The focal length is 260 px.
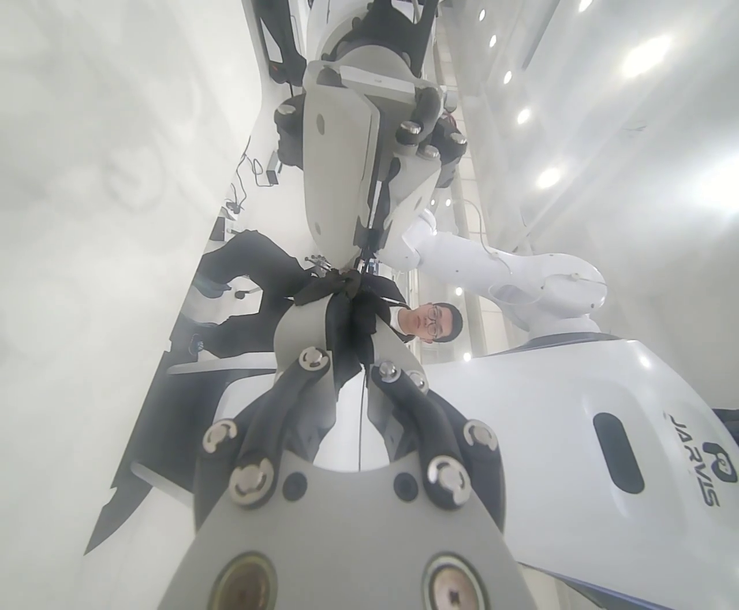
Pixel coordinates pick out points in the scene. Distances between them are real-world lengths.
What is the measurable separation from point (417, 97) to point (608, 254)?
17.661 ft

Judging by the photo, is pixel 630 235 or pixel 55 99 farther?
pixel 630 235

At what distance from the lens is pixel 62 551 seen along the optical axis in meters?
0.191

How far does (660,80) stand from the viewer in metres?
3.007

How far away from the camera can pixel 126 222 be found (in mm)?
224

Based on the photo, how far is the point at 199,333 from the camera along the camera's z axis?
2.905 feet

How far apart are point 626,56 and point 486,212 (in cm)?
241.0

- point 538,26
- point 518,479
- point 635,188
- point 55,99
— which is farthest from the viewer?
point 538,26

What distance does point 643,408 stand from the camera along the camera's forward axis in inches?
10.48

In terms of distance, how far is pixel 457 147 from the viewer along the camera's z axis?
0.369ft

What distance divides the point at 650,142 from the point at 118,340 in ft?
17.228

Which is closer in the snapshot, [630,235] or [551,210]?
[630,235]

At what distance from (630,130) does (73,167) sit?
5354 mm

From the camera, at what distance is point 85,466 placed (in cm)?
20.3

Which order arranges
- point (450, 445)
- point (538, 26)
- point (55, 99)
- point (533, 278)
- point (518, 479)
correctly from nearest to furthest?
point (450, 445)
point (55, 99)
point (518, 479)
point (533, 278)
point (538, 26)

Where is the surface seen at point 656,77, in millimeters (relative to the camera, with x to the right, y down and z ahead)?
(3547, -2655, 3029)

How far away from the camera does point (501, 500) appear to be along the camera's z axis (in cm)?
6.1

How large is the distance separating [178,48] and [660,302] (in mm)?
5277

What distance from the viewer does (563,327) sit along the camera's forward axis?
16.10 inches

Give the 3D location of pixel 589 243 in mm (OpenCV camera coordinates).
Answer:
(3702, -940, 4064)

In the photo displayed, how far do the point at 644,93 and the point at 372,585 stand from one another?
539.3cm

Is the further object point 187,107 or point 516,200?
point 516,200

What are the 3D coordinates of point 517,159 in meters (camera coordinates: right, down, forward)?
(3.079, -2.738, 4.901)
